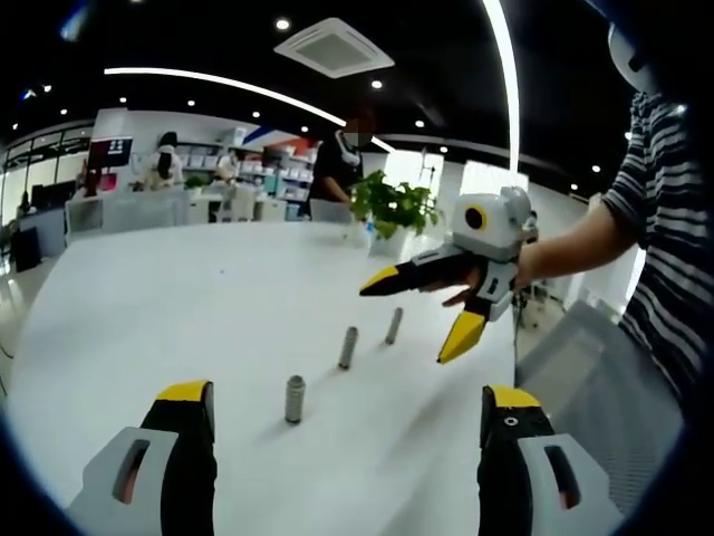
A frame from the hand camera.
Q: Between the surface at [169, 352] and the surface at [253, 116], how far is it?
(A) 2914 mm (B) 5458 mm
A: (B) 5458 mm
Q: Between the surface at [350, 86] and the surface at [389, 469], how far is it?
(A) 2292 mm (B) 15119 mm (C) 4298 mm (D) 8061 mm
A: (C) 4298 mm
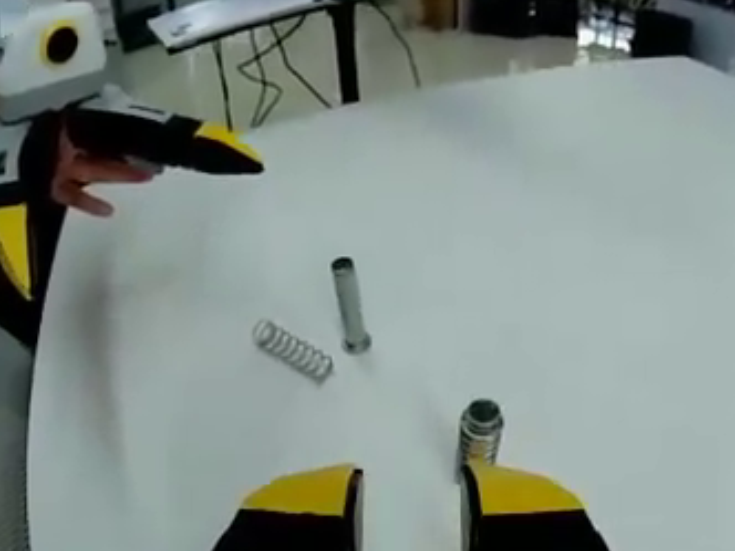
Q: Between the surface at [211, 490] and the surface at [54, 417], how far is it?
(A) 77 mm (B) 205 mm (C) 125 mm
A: (C) 125 mm
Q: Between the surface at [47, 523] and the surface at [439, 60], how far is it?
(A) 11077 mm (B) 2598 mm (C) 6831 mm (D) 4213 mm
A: (D) 4213 mm
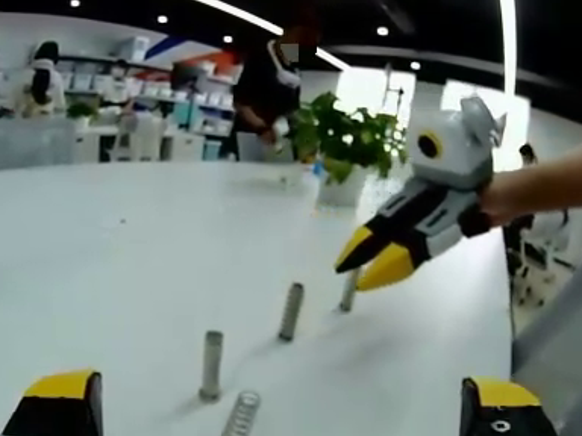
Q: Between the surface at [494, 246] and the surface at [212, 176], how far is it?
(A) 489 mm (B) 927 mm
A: (B) 927 mm
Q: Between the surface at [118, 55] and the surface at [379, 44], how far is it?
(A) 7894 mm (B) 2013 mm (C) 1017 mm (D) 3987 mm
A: (D) 3987 mm
